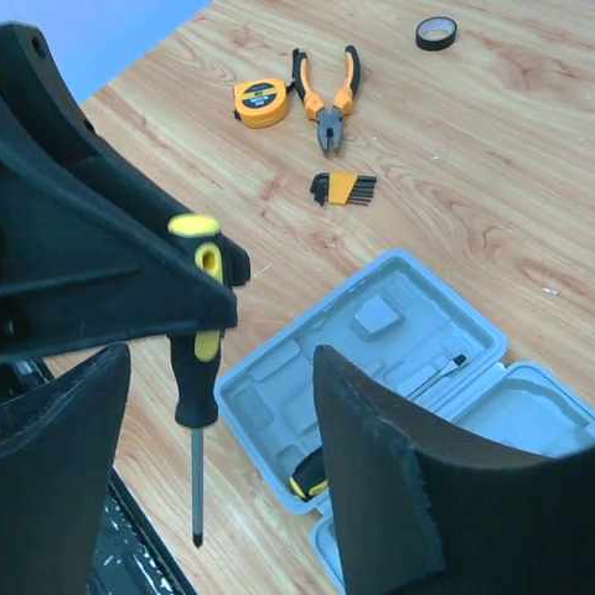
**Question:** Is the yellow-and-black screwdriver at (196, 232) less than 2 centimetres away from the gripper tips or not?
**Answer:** No

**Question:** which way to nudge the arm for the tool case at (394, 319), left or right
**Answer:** right

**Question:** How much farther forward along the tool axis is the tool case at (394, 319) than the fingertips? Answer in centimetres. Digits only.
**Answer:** 14.9

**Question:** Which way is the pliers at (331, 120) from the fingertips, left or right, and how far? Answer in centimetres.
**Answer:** right by 10.0

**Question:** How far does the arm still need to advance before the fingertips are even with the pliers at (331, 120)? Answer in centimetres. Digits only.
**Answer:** 37.7

